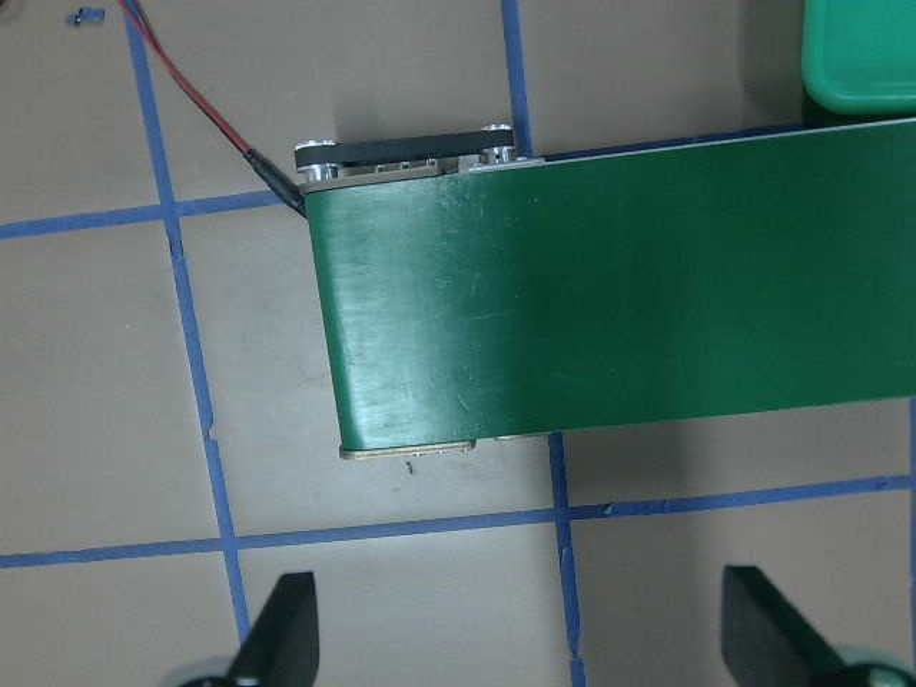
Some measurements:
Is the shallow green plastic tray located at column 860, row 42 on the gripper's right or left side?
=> right
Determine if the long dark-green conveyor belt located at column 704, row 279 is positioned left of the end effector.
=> nope
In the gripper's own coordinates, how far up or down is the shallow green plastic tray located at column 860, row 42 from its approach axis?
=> up: 21.3 cm
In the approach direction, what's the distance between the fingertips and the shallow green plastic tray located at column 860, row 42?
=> about 26.8 cm
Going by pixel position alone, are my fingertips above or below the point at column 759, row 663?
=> above
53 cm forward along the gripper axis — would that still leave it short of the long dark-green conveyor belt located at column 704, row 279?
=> nope
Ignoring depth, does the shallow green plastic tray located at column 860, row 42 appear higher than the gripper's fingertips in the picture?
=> yep
